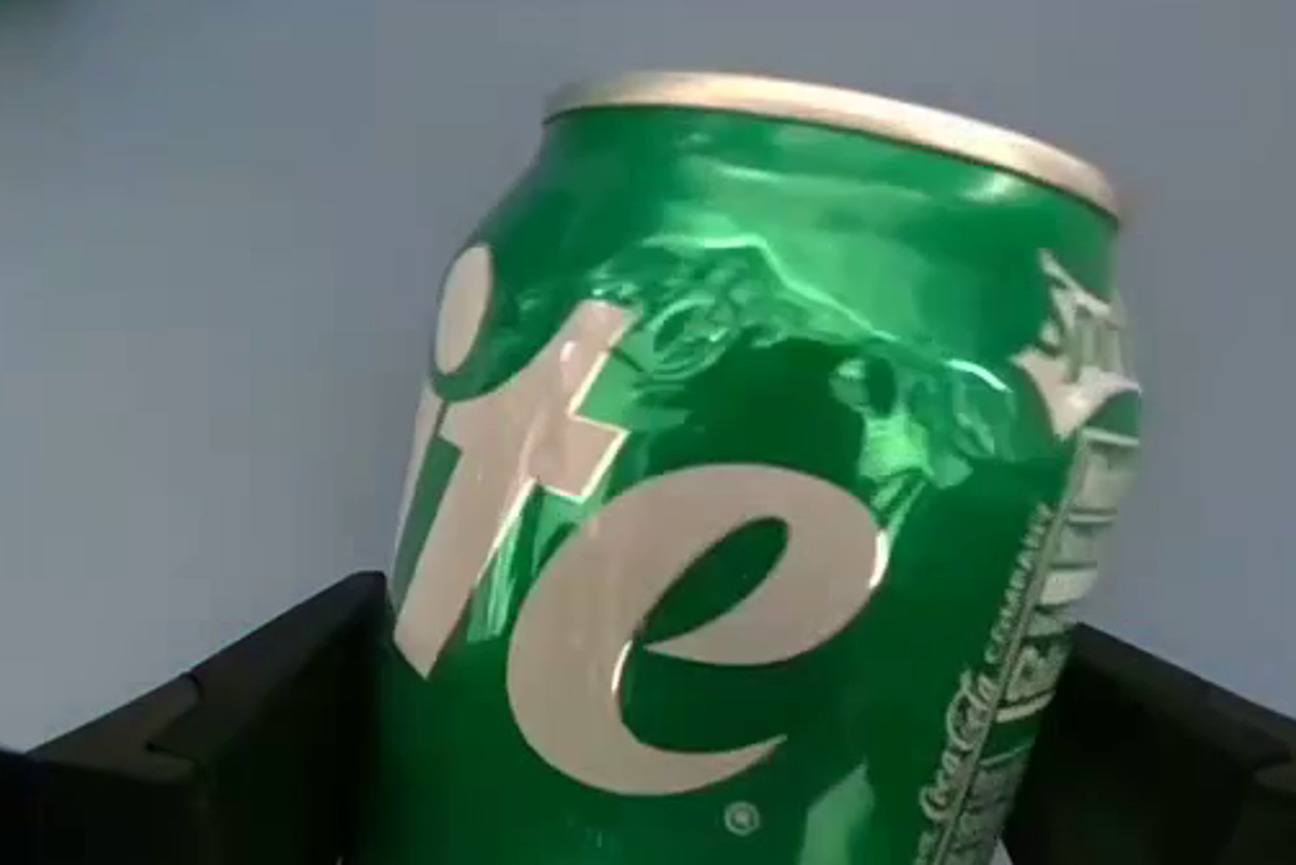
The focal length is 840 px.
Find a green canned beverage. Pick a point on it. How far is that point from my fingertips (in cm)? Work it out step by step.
Where the fingertips would meet: pixel (668, 612), depth ≈ 10.9 cm
Green canned beverage: pixel (778, 422), depth ≈ 6.2 cm
Ahead = object depth - fingertip depth = 6.2 - 10.9 = -4.7 cm
Right of the fingertips ≈ 0.4 cm
Down from the fingertips ≈ -2.2 cm
Distance = sqrt(ahead^2 + right^2 + down^2) = sqrt((-4.7)^2 + 0.4^2 + (-2.2)^2) = 5.2 cm
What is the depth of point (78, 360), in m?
0.13
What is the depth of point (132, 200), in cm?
12.2
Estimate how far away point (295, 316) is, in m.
0.12
